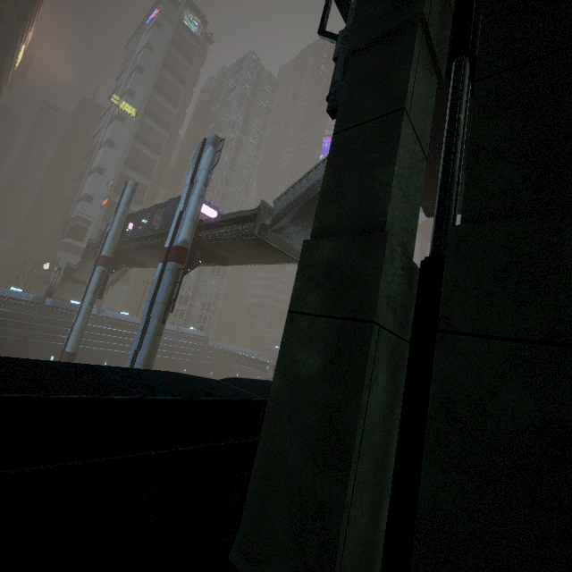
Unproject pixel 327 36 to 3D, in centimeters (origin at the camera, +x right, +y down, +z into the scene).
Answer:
(56, -337, 386)

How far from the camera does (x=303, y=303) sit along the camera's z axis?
90.7 inches

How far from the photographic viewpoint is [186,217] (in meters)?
18.0

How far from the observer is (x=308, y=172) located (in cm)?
1434

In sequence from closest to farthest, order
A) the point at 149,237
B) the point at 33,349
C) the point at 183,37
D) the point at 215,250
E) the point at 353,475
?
the point at 353,475
the point at 215,250
the point at 149,237
the point at 33,349
the point at 183,37

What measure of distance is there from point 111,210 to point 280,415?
63.3 meters

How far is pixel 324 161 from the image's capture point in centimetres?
1395

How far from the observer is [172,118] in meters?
62.2

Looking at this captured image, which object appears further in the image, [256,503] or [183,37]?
[183,37]

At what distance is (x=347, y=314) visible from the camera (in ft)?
6.64

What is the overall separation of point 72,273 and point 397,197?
4703 centimetres

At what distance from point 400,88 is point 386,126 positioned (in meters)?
0.35

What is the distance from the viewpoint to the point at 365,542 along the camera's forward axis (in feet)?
6.16

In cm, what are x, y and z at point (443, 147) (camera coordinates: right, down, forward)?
(139, -123, 252)

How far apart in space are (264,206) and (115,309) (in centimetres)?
5442

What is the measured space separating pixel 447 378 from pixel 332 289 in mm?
946

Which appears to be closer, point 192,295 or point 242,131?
point 192,295

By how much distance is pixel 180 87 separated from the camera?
6350cm

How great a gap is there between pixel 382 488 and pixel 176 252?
1727cm

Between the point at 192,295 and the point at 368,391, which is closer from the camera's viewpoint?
the point at 368,391

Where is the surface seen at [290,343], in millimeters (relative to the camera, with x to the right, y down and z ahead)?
(32, 457, 2268)

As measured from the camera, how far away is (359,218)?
2.26 m

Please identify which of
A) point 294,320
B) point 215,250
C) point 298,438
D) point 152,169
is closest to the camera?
point 298,438
